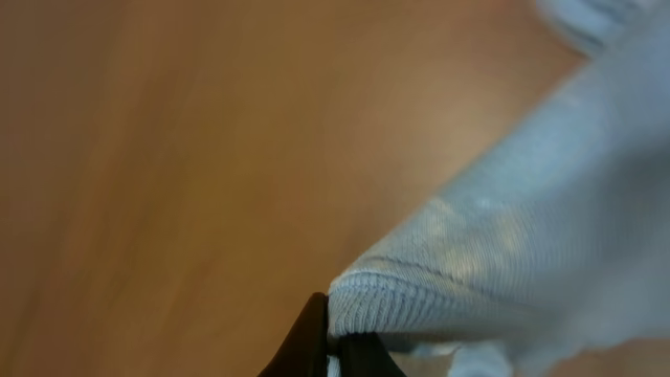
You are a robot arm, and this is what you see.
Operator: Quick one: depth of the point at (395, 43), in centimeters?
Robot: Roughly 18.8 cm
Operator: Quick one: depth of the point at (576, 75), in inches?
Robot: Roughly 5.8 in
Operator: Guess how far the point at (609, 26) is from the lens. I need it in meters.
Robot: Roughly 0.140 m
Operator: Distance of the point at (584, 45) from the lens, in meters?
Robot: Roughly 0.145 m
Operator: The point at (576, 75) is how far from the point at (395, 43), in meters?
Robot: Roughly 0.088 m
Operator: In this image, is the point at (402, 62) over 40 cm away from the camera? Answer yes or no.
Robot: No
